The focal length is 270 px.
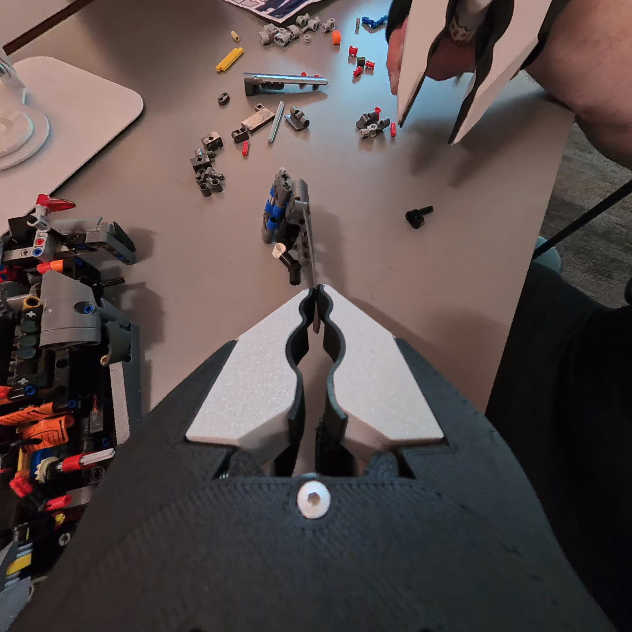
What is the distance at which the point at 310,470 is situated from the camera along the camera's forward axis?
0.162m

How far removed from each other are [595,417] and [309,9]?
0.559 metres

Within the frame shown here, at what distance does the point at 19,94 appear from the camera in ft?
0.865

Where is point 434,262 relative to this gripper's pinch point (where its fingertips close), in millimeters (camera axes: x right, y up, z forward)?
(95, 28, 60)

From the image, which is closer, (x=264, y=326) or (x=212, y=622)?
(x=212, y=622)

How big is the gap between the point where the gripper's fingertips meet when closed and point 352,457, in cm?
10.6

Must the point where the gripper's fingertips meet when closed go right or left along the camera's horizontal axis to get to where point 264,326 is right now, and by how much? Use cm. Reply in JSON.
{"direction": "left", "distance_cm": 2.0}

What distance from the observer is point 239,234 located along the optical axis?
0.720ft

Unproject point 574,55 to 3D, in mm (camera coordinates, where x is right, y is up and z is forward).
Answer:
(229, 231, 235)

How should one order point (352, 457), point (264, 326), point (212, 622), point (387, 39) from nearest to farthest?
point (212, 622) → point (264, 326) → point (352, 457) → point (387, 39)

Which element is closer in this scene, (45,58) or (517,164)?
(517,164)

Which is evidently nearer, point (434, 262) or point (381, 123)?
point (434, 262)

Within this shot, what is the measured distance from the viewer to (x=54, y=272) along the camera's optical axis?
0.153m

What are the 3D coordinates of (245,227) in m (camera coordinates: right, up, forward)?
(-0.059, 0.074, 0.222)

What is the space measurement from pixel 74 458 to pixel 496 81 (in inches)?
12.67

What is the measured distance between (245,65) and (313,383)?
354 millimetres

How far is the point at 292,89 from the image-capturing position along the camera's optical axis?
0.927 ft

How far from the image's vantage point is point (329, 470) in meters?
0.162

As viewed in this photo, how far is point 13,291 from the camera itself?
0.176 metres

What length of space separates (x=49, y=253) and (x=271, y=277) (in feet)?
0.490

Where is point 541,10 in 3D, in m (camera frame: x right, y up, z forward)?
(0.130, 0.176, 0.153)

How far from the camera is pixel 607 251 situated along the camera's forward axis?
1096 mm

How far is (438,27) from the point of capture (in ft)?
0.516

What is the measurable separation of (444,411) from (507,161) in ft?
0.941

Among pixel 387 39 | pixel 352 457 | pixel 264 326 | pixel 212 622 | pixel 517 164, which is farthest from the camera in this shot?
pixel 517 164

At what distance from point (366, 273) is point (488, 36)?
0.183m

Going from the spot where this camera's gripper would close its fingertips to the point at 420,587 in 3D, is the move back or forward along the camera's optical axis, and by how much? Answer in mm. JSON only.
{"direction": "back", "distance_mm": 112}
